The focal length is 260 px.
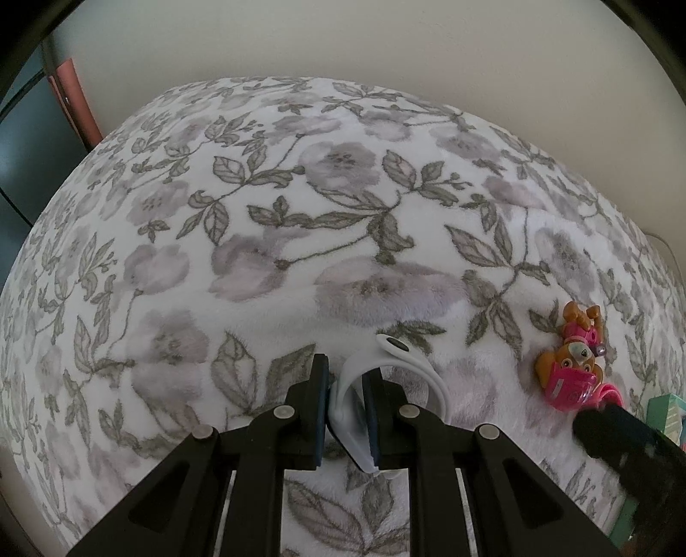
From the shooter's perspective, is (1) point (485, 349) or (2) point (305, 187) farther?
(2) point (305, 187)

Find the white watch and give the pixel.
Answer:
(386, 377)

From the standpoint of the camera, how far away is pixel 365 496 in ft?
0.338

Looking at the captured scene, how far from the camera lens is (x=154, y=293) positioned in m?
0.148

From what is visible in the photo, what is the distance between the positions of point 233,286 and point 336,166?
0.124 metres

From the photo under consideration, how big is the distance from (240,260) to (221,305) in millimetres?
32

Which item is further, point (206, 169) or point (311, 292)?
point (206, 169)

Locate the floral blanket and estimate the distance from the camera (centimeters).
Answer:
(300, 223), 16.9 centimeters

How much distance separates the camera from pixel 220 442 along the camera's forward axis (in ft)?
0.210

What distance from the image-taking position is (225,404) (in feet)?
0.396

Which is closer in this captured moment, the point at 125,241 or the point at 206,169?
the point at 125,241

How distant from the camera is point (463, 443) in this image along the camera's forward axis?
0.064 m

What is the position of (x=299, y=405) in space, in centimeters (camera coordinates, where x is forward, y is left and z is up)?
(8.5, 1.4, -3.8)

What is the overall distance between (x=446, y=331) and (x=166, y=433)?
172 mm

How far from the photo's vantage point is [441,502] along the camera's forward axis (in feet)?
0.135

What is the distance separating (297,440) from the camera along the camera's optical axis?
6.9 centimetres

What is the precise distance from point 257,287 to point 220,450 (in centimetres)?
10.2

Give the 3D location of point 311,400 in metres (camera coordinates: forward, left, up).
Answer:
(0.086, 0.011, -0.037)

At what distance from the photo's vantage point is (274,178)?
0.189 m
